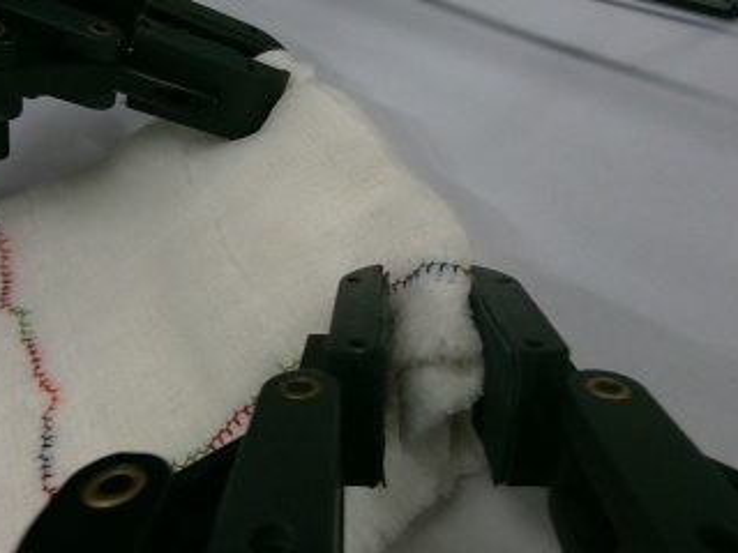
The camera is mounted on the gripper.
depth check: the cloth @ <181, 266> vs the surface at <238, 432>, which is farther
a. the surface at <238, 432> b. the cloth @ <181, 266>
b.
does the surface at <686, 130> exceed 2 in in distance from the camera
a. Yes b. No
a.
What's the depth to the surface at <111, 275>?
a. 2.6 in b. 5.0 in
b.
